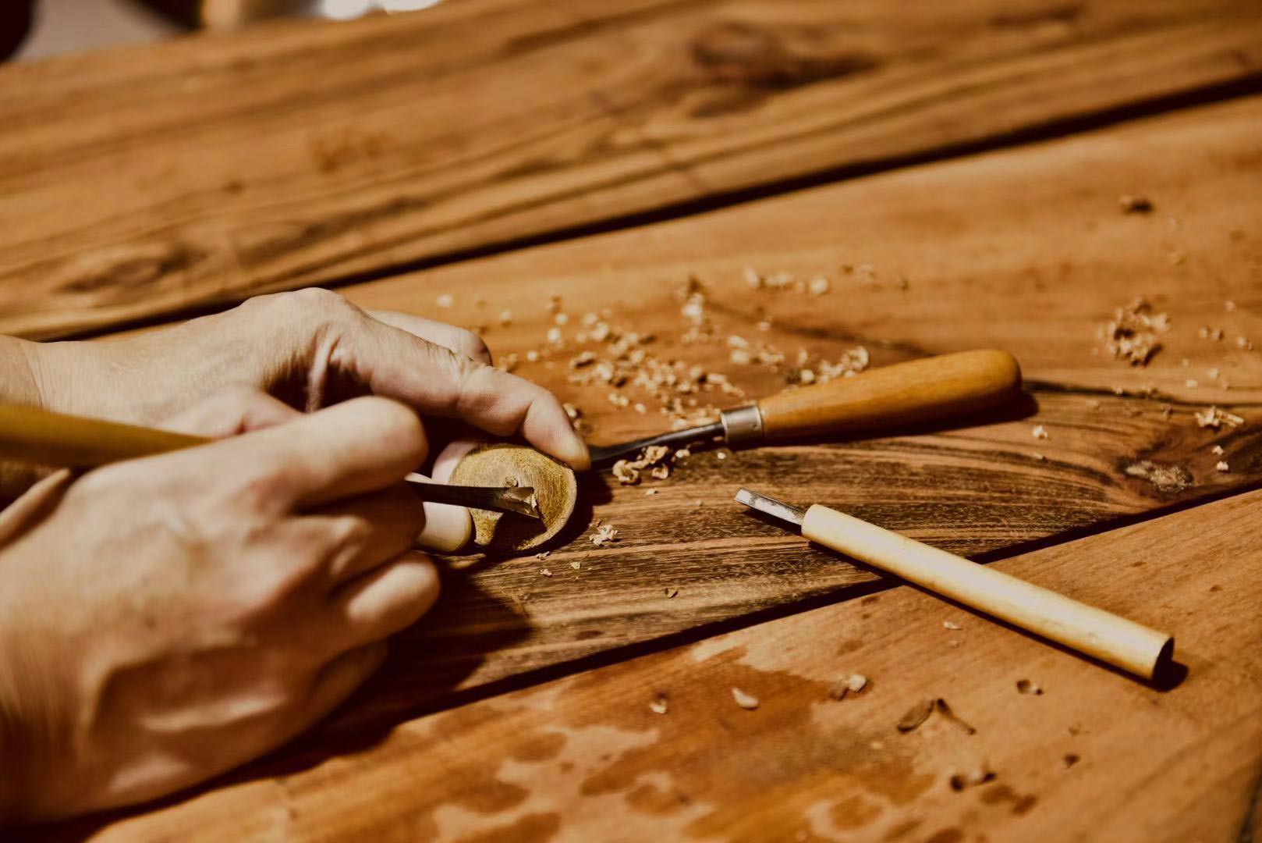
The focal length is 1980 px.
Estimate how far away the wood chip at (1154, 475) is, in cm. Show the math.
Edge pixels: (1124, 470), (1193, 482)
True size across the line of sight ≈ 2.2 cm
Size in pixels = √((1193 − 1124)² + (482 − 470)²) = 70 px
Depth = focal length × true size / size in pixels = 1980 × 2.2 / 70 = 62.2 cm
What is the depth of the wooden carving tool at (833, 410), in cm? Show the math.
Edge pixels: (589, 448), (1023, 378)
True size across the line of sight ≈ 13.8 cm
Size in pixels = √((1023 − 589)² + (448 − 378)²) = 440 px
Depth = focal length × true size / size in pixels = 1980 × 13.8 / 440 = 62.1 cm
